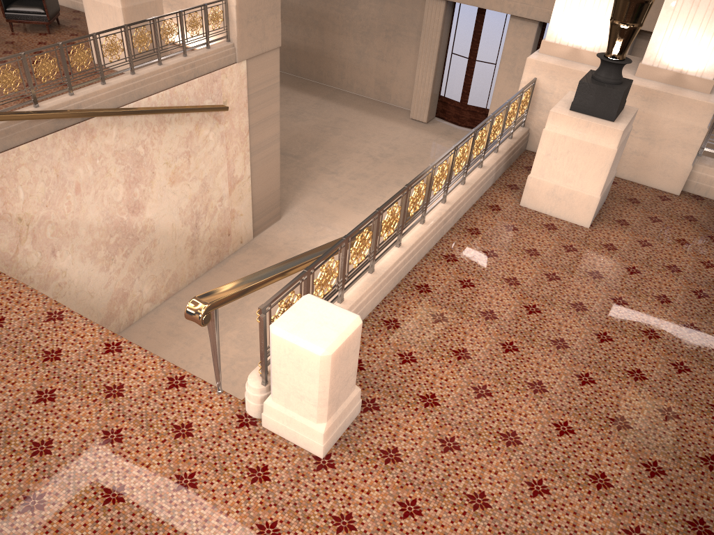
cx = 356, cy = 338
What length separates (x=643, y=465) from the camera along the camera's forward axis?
3771 mm

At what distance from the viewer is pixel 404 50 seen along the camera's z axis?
583 inches

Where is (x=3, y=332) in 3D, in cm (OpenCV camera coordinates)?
(-241, -4, 420)

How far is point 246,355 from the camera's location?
27.8 feet

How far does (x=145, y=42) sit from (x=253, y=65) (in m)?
1.98

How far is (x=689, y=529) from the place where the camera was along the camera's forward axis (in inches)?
136

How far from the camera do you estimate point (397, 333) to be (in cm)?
451

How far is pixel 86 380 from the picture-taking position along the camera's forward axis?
393cm

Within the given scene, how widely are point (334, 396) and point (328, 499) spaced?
57 centimetres

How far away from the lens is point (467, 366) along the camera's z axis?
431cm

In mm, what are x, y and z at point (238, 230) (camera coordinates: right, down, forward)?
(-1953, -1782, 10153)

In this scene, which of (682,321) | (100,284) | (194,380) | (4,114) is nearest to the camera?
(194,380)

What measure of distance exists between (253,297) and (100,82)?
3618 mm

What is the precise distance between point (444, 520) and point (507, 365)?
1.40 meters

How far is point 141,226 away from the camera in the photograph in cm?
815

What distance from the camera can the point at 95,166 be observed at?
7122 millimetres

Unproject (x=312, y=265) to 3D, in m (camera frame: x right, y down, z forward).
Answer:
(-0.27, -0.44, 3.72)

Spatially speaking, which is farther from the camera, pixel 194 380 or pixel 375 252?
pixel 375 252

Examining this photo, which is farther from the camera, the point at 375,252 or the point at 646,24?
the point at 646,24

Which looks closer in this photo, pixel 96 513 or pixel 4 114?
pixel 96 513

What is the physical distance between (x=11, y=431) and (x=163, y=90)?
5.38 metres

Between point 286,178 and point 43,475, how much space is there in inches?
386

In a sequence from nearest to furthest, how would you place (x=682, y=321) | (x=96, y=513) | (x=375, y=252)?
(x=96, y=513) → (x=375, y=252) → (x=682, y=321)
